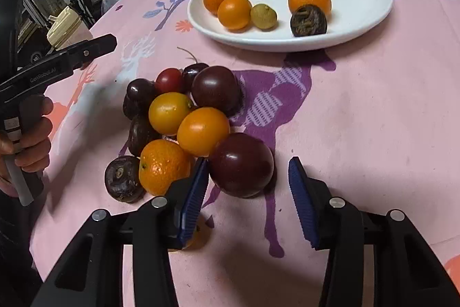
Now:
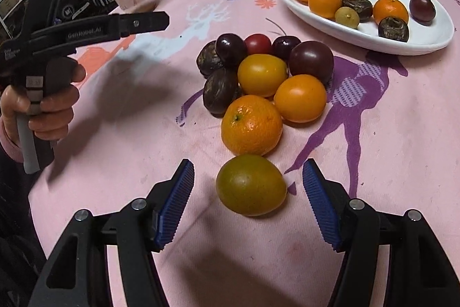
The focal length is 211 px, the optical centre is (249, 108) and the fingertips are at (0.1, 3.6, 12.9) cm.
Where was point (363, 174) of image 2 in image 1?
[281, 200]
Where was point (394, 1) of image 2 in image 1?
out of view
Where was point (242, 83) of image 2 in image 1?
[153, 125]
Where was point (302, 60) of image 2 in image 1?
[203, 90]
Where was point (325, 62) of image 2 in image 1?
[225, 87]
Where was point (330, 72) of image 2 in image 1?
[237, 94]
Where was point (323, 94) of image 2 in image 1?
[224, 123]
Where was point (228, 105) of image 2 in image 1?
[141, 151]
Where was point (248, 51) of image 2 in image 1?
[157, 91]
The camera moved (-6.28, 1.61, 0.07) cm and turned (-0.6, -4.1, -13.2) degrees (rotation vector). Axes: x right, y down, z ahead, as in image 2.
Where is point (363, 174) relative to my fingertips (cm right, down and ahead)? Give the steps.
In image 1: (281, 200)
Lens distortion: too large to triangulate
Depth by eye ≈ 12.5 cm
Right of the camera ≈ 7.9 cm
Down from the camera ≈ 4.5 cm
From the fingertips = (right, down, depth) - fingertips = (7.9, 4.5, 12.5) - (0.1, 3.6, 12.9) = (7.8, 0.9, -0.4) cm
If I closed now, would that point be between the fingertips? no
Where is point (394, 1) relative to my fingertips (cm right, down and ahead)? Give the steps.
In image 1: out of view, so can't triangulate
Depth by eye ≈ 17.3 cm
Right of the camera ≈ 16.4 cm
Down from the camera ≈ -12.0 cm
From the fingertips = (right, down, depth) - fingertips = (16.4, -12.0, 17.3) - (0.1, 3.6, 12.9) = (16.3, -15.6, 4.4) cm
If I closed now, would that point be between the fingertips? no
